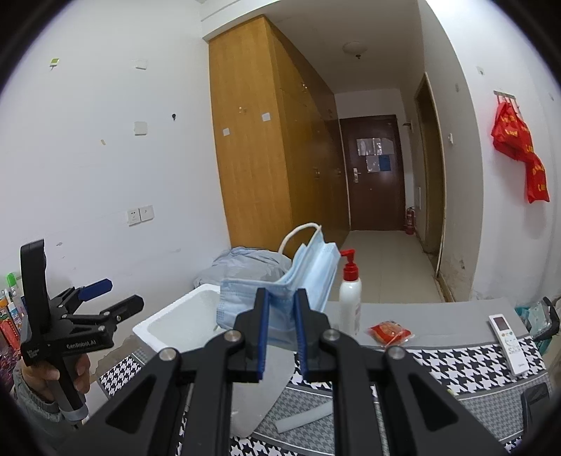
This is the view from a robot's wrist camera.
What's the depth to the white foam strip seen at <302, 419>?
around 0.232 meters
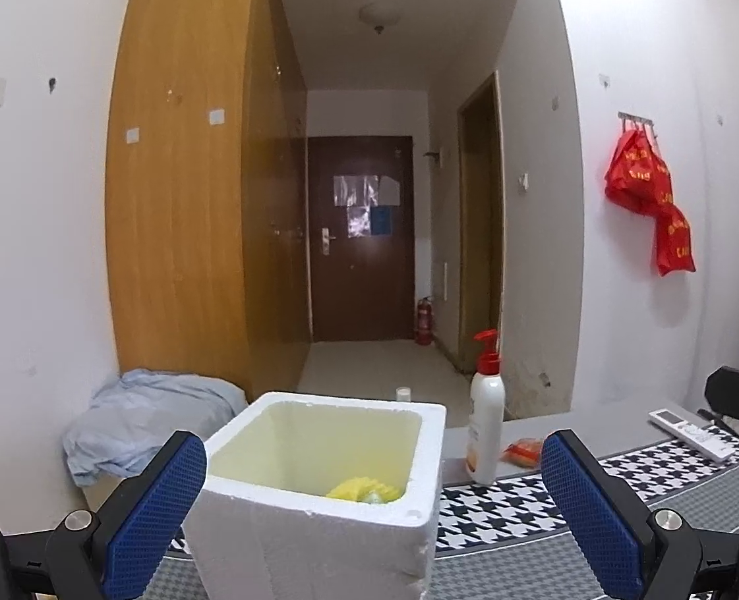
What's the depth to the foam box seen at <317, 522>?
around 0.207 meters
